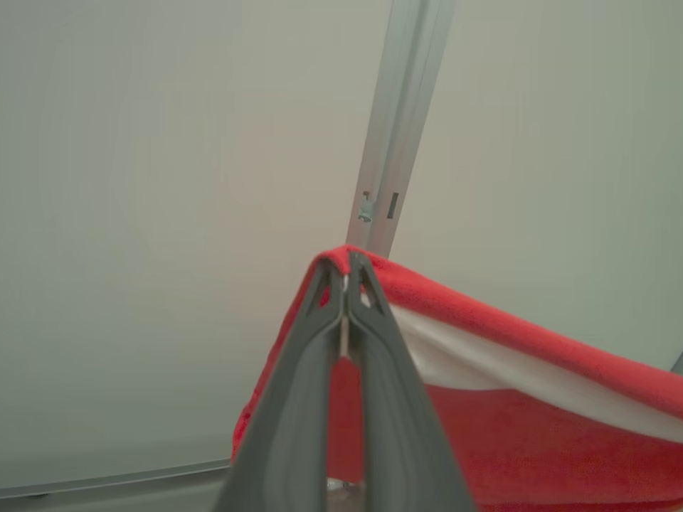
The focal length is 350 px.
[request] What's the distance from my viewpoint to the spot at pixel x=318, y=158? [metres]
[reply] 0.332 m
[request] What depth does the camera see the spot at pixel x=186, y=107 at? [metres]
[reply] 0.264 m
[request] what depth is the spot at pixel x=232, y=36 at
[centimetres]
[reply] 25.1 cm
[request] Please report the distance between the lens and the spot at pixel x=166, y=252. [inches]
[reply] 12.4 in
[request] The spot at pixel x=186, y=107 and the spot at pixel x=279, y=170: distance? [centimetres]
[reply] 9.3 cm
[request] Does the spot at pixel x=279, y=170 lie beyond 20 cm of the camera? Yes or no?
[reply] yes
